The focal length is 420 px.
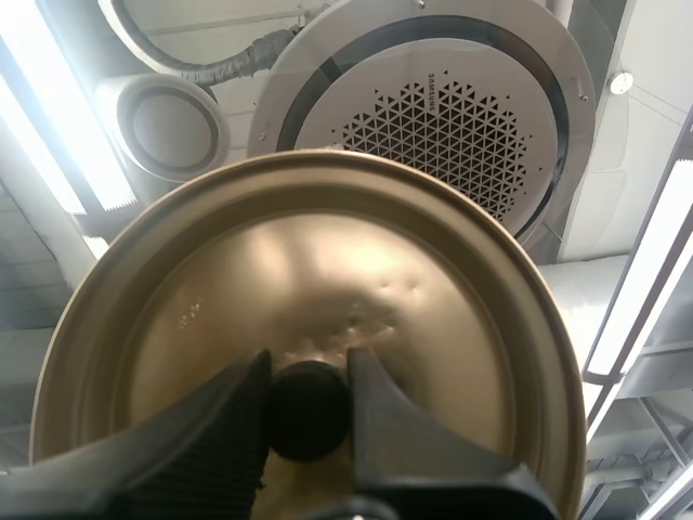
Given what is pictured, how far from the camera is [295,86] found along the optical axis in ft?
3.330

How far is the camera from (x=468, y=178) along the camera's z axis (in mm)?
1149

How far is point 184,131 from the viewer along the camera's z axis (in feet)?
3.691

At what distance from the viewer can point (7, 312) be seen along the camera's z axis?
8.394ft

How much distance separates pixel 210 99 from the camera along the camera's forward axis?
1.100m

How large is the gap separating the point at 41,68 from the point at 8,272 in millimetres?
1980

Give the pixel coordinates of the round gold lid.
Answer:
[325, 271]

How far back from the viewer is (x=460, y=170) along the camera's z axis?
113.3cm

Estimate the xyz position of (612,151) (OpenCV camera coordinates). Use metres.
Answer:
(0.744, -0.312, 1.204)

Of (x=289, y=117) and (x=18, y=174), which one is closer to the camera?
(x=289, y=117)

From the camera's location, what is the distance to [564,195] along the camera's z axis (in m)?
1.237

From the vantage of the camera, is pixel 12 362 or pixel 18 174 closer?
pixel 18 174

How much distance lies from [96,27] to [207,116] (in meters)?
0.440

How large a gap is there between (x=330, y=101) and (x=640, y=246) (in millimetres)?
1080

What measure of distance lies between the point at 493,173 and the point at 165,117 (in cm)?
89.0

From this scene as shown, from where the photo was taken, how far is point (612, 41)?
132.9 centimetres

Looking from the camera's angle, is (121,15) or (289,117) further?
(121,15)

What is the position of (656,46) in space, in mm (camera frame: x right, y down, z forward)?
(1088, -767, 1502)
